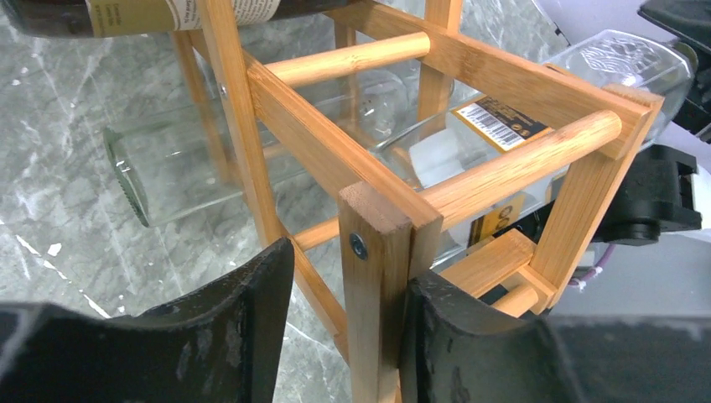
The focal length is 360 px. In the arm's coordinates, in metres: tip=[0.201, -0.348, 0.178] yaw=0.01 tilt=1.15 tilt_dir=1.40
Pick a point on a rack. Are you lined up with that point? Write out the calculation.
Rack: at (388, 224)
Going straight down, the gripper lands at: (339, 246)
Error right in the image: about -0.010 m (as if seen from straight overhead; perspective puts the point's pixel right of the landing spot)
Error up in the image: about -0.002 m
Image right, in the arm's axes = (cos(yaw), sin(yaw)) = (cos(0.01), sin(0.01)) = (1.000, 0.010)
Image up, in the arm's axes = (-sin(yaw), cos(yaw)) = (-0.010, 1.000)
Move = error right * image right + error up * image up = -0.010 * (1.000, 0.010) + (-0.002) * (-0.010, 1.000) = (-0.010, -0.002) m
Goal = tip + move = (0.201, -0.348) + (-0.010, -0.002) = (0.191, -0.350) m
Length of the move = sqrt((-0.010)^2 + (-0.002)^2) = 0.010 m
Lined up (within 0.02 m)? 0.010 < 0.02, so yes
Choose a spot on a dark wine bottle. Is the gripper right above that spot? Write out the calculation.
Dark wine bottle: at (48, 18)
Going straight down, the gripper lands at: (339, 246)
Error right in the image: about -0.112 m
Error up in the image: about 0.075 m
Image right, in the arm's axes = (cos(yaw), sin(yaw)) = (cos(0.01), sin(0.01)) = (1.000, 0.010)
Image up, in the arm's axes = (-sin(yaw), cos(yaw)) = (-0.010, 1.000)
Move = error right * image right + error up * image up = -0.112 * (1.000, 0.010) + 0.075 * (-0.010, 1.000) = (-0.113, 0.074) m
Goal = tip + move = (0.201, -0.348) + (-0.113, 0.074) = (0.088, -0.274) m
Length of the move = sqrt((-0.113)^2 + 0.074^2) = 0.135 m
Lined up (within 0.02 m)? 0.135 >= 0.02, so no
